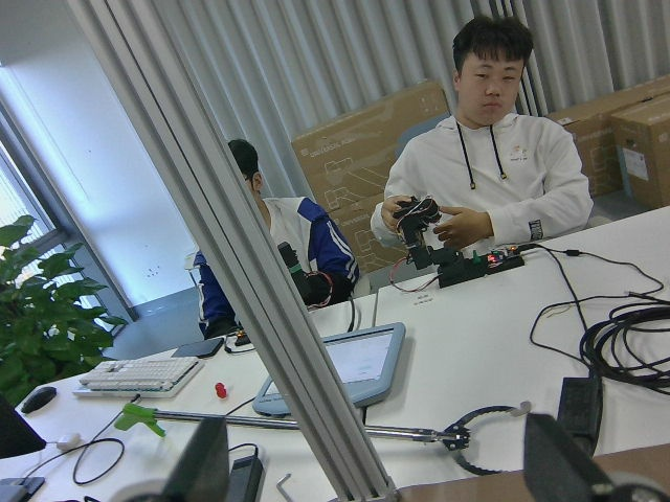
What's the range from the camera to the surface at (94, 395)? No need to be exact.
It's roughly 136 centimeters from the lens.

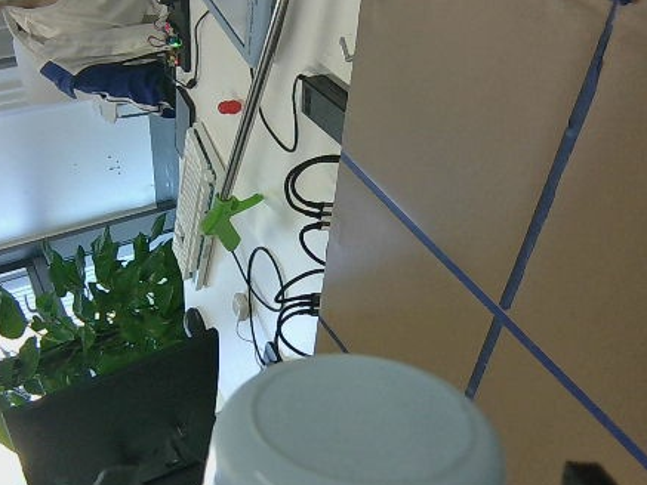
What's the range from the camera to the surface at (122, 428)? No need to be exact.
It's roughly 106 centimeters from the lens.

